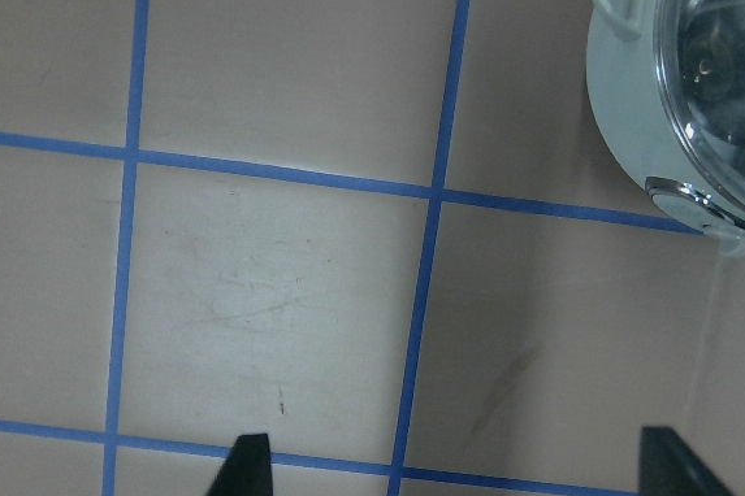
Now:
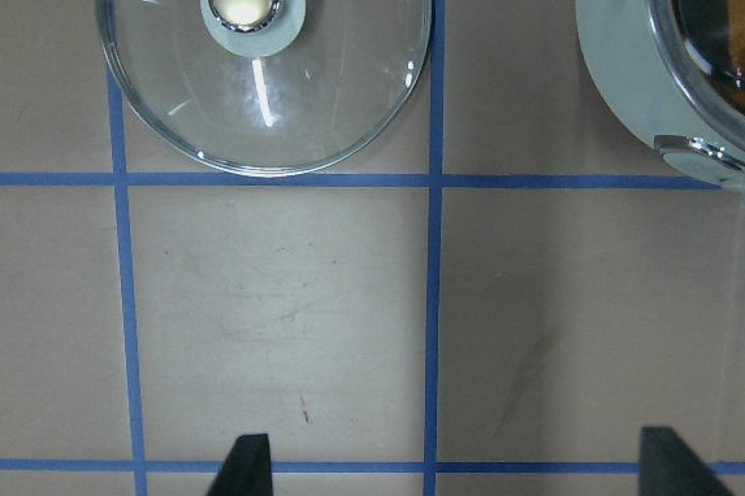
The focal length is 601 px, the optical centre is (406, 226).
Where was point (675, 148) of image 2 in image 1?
[664, 191]
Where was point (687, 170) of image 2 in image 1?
[672, 213]
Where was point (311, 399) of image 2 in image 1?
[289, 391]
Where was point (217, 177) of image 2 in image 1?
[226, 164]
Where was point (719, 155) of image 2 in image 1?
[705, 201]
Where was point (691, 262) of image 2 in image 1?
[667, 301]
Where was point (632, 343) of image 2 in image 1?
[604, 372]
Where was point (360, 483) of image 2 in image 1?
[326, 480]
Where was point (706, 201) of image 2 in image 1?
[688, 245]
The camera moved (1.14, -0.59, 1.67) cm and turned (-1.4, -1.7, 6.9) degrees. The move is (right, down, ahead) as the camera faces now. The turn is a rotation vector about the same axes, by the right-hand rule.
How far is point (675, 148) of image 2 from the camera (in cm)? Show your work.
In image 1: (664, 191)
Lens distortion: small
With the camera's turn undone = (664, 191) rotated by (1.4, 1.7, -6.9) degrees = (679, 143)
Shift in y = 143 − 148 = -5 px, too small to triangulate
Estimated depth ≈ 35.8 cm
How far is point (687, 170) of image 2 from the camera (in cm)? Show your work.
In image 1: (672, 213)
Lens distortion: small
With the camera's turn undone = (672, 213) rotated by (1.4, 1.7, -6.9) degrees = (690, 165)
Shift in y = 165 − 170 = -5 px, too small to triangulate
Estimated depth ≈ 39.0 cm
